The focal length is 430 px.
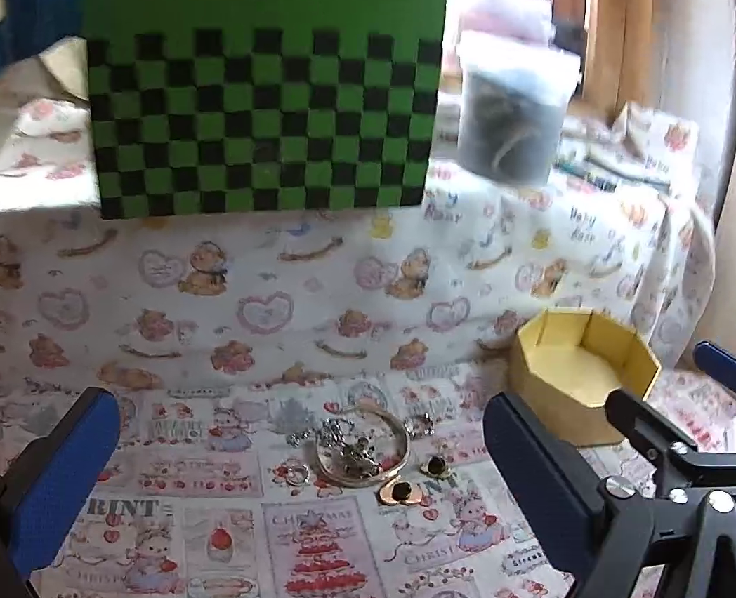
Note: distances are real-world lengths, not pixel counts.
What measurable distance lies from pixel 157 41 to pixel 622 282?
402 millimetres

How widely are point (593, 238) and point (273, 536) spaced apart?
305mm

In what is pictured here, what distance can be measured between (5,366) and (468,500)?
319 millimetres

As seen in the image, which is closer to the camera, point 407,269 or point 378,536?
point 378,536

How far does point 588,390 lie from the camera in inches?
12.30

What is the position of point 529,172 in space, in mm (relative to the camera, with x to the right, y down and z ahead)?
(120, -89, 290)

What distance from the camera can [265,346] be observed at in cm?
28.0

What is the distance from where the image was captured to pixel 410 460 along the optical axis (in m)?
0.256

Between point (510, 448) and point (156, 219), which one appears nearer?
point (510, 448)

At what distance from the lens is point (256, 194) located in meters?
0.199

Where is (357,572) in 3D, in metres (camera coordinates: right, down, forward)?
(0.000, 0.138, 0.187)

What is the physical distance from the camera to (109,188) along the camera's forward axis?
17.3 centimetres

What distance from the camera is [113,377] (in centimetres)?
25.4

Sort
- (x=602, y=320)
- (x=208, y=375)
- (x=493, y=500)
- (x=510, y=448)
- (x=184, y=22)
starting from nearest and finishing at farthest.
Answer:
(x=510, y=448)
(x=184, y=22)
(x=493, y=500)
(x=208, y=375)
(x=602, y=320)

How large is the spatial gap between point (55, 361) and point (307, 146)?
0.719 ft

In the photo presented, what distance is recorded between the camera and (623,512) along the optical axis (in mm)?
62

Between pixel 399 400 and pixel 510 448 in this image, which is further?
pixel 399 400

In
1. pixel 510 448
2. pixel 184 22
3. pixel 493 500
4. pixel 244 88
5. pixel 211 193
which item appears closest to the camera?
pixel 510 448

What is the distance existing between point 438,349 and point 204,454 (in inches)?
7.30

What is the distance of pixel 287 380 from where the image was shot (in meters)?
0.303

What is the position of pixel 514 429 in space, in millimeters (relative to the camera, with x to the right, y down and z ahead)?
(36, 31, 96)

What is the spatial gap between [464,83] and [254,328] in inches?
8.93

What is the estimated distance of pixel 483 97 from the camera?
10.59 inches
